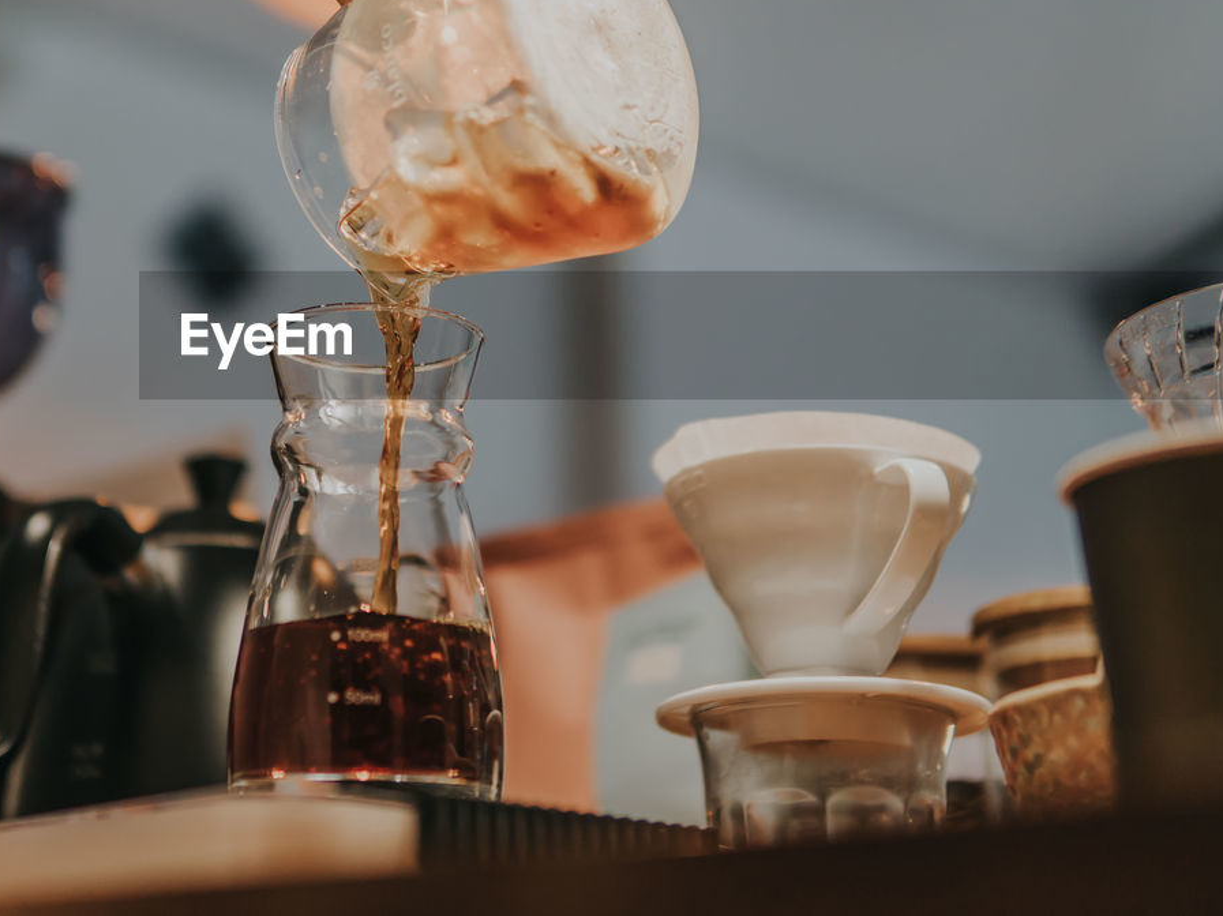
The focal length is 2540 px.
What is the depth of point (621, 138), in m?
0.80
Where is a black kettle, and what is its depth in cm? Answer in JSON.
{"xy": [105, 654], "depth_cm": 99.7}
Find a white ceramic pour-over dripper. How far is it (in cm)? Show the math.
Pixel: (818, 528)
Opposite edges: (668, 492), (941, 551)
Span in pixels = √((941 − 668)² + (551 − 492)²) = 279 px
Real span ≈ 9.0 cm
Distance = focal length × real span / span in pixels = 2540 × 9.0 / 279 = 81.9 cm
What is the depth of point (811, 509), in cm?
81.8
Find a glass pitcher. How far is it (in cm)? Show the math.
Pixel: (336, 575)
Opposite edges: (367, 783), (374, 311)
Span in pixels = √((374 − 367)² + (783 − 311)²) = 472 px
Real span ≈ 15.7 cm
Distance = focal length × real span / span in pixels = 2540 × 15.7 / 472 = 84.5 cm
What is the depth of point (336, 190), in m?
0.86
